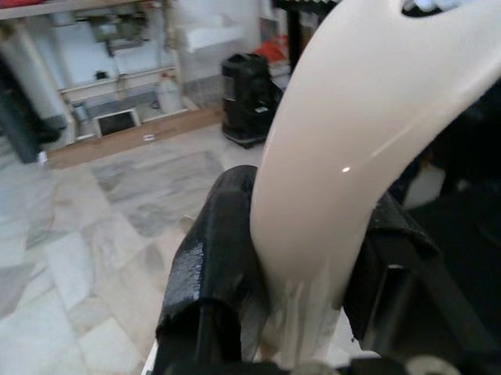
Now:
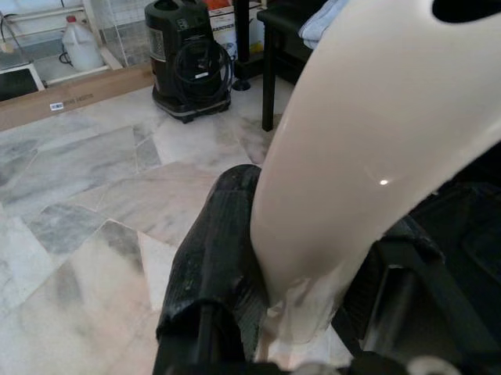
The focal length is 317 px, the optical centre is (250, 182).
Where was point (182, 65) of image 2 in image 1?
[247, 102]
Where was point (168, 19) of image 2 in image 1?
[238, 68]
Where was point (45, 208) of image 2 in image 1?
[139, 207]
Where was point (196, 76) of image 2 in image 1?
[257, 111]
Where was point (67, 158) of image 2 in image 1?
[155, 173]
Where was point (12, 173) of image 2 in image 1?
[116, 183]
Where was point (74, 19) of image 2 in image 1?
[167, 75]
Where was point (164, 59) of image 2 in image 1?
[234, 99]
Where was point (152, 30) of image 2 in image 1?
[226, 77]
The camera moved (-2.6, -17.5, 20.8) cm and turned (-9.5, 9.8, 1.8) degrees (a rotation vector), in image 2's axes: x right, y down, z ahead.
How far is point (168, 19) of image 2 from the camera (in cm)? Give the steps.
Match in image 1: (238, 68)
Lens distortion: small
Corrected for the turn = (238, 68) rotated by (9.5, -9.8, -1.8) degrees = (175, 2)
Parallax in y = 2 - 19 = -17 px
Pixels from centre = 2 - 182 = -180 px
Depth = (focal length · move down - pixels from centre · move ahead) / parallax = (317 · (-17.5) - (-180) · 20.8) / (-17) = (-5547.5 - (-3744)) / (-17) = -1803.5 / (-17) = 106.1 cm
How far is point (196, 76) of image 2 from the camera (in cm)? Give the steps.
Match in image 1: (257, 111)
Lens distortion: small
Corrected for the turn = (257, 111) rotated by (9.5, -9.8, -1.8) degrees = (198, 52)
Parallax in y = 52 - 76 = -24 px
Pixels from centre = 52 - 182 = -130 px
Depth = (focal length · move down - pixels from centre · move ahead) / parallax = (317 · (-17.5) - (-130) · 20.8) / (-24) = (-5547.5 - (-2704)) / (-24) = -2843.5 / (-24) = 118.5 cm
